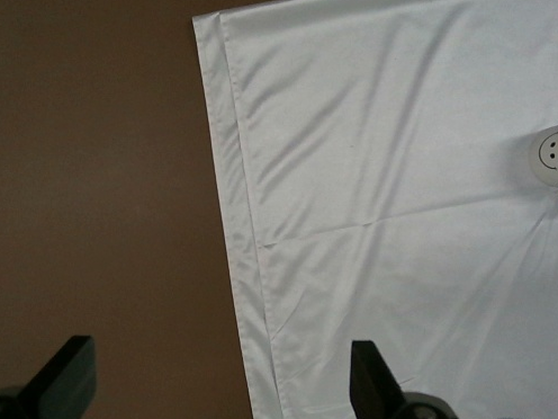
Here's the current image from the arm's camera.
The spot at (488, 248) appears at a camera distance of 25.6 inches.
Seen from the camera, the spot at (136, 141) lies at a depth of 24.9 inches.
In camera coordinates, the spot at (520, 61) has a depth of 25.5 inches.
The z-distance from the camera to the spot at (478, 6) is 25.4 inches.
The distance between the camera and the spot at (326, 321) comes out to 25.3 inches.
